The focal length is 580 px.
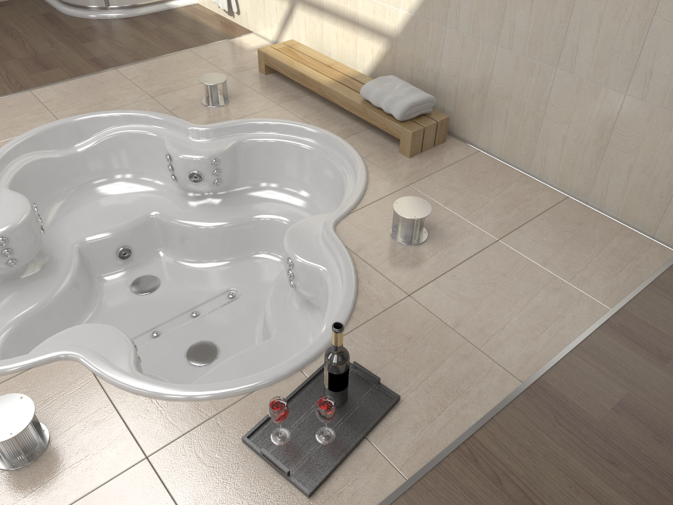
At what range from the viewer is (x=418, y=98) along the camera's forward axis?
2.74m

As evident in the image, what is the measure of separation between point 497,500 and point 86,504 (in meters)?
1.04

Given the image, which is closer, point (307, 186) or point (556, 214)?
point (556, 214)

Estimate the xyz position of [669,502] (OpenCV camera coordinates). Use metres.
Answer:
(0.86, 0.64, 1.50)

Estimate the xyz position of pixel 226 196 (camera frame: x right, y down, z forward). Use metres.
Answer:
(-0.59, -0.30, 3.12)

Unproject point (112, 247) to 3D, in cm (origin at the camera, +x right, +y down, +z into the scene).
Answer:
(-114, -3, 298)

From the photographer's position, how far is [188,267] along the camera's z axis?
123 inches

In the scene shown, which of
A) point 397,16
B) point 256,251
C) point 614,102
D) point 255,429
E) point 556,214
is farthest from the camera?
point 256,251

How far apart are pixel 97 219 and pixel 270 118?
3.40ft

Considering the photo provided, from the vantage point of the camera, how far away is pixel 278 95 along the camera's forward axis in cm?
328

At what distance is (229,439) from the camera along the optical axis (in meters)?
1.62

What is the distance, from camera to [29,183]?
112 inches

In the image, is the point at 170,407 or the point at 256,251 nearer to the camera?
the point at 170,407

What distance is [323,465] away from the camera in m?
1.55

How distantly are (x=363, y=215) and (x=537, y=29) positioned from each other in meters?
1.03

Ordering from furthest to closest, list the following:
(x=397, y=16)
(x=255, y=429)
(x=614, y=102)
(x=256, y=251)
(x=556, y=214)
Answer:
(x=256, y=251) > (x=397, y=16) > (x=556, y=214) > (x=614, y=102) > (x=255, y=429)

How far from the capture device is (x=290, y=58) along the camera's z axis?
3.33 metres

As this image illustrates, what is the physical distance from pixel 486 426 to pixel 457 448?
120 millimetres

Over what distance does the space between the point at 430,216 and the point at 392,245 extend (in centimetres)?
26

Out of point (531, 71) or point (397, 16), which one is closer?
point (531, 71)

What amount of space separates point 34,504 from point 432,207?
175 cm

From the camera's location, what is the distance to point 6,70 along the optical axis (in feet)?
11.4

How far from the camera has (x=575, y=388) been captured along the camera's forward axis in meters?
1.77
